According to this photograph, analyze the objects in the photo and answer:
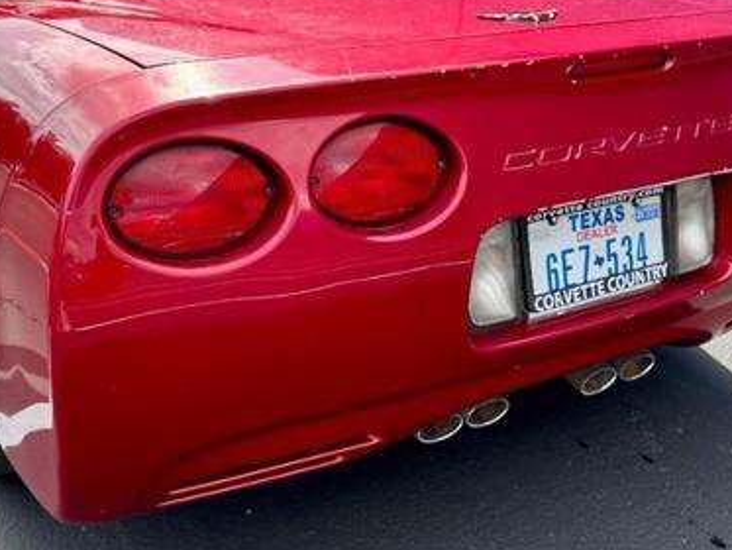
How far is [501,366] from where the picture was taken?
1.70 meters

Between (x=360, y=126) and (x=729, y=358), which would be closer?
(x=360, y=126)

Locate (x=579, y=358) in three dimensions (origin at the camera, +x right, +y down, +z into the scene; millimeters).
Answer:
(428, 166, 1842)

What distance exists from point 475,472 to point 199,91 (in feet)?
4.34

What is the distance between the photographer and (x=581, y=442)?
94.7 inches

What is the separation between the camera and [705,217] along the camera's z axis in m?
1.92

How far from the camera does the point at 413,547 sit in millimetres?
2042

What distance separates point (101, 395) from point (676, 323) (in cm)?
121

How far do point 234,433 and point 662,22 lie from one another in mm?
1171

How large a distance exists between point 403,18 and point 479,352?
66 centimetres

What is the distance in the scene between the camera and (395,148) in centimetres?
148

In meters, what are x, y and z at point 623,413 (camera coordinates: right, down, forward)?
(0.71, 0.38, 2.54)

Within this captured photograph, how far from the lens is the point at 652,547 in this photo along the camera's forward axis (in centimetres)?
206

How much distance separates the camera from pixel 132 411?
1391mm

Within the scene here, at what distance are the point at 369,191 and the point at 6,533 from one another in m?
1.23

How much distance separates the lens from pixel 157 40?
61.7 inches

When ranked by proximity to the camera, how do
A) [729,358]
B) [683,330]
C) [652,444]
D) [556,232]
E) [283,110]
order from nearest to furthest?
[283,110], [556,232], [683,330], [652,444], [729,358]

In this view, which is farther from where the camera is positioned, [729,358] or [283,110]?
[729,358]

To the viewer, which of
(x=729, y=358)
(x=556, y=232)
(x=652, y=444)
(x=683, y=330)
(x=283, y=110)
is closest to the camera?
(x=283, y=110)

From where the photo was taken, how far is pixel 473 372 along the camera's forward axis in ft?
5.47

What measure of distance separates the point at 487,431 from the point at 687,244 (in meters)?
0.79

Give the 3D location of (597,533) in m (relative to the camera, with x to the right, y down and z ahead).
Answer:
(0.52, 0.58, 2.09)
